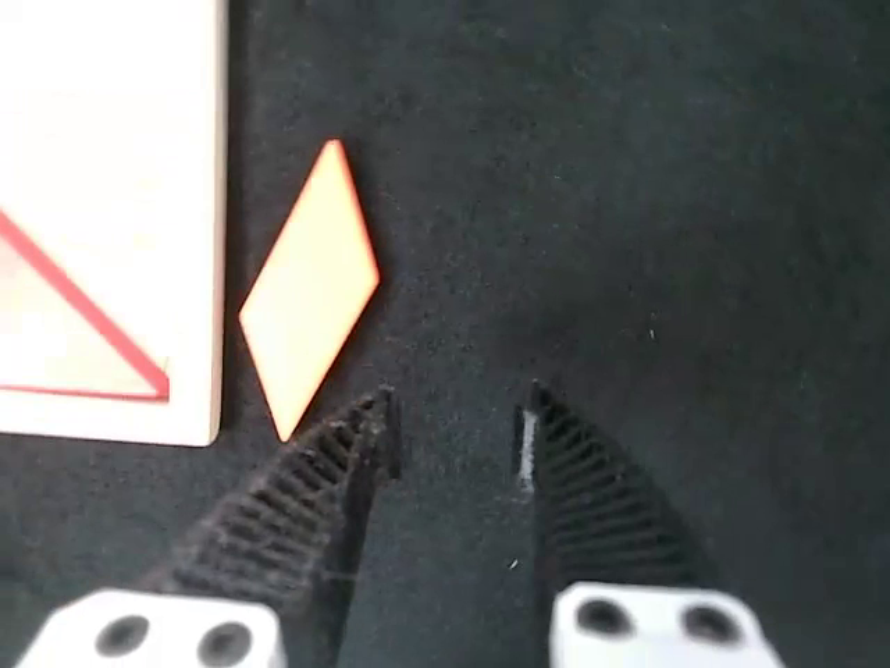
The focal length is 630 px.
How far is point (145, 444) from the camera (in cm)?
16.6
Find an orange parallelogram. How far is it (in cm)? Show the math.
Pixel: (309, 285)
Edge pixels: (263, 266), (360, 315)
Size in pixels = √((360 - 263)² + (315 - 266)²) = 109 px
True size ≈ 2.7 cm
Distance = focal length × true size / size in pixels = 630 × 2.7 / 109 = 15.6 cm
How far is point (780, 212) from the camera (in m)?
0.164
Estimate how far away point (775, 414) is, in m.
0.174
